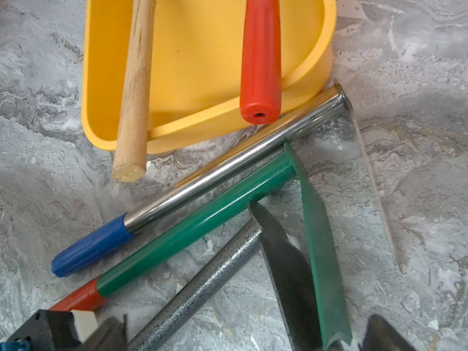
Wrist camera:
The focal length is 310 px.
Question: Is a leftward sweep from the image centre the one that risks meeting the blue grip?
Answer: yes

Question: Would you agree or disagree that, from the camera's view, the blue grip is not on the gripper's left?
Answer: disagree

